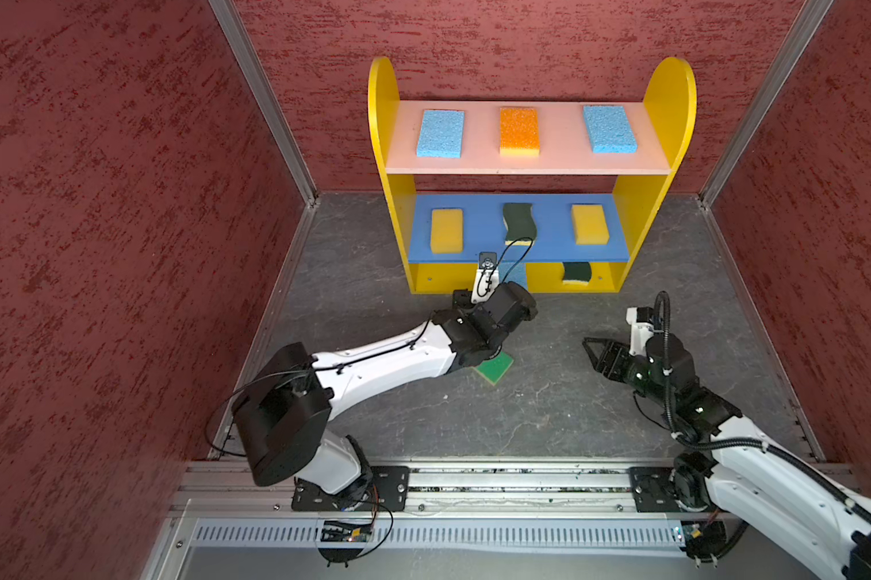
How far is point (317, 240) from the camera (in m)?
1.14
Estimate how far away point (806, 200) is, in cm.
88.9
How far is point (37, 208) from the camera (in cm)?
51.6
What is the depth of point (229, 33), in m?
0.88
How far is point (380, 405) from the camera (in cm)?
85.8
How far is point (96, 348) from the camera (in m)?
0.60
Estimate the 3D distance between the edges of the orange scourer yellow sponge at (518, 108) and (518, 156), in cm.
11.2
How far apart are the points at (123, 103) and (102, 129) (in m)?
0.06
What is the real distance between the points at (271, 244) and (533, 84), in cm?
77.9
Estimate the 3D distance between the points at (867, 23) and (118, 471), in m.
1.46
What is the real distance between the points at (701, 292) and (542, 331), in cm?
41.7
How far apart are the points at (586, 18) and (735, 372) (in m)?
0.82
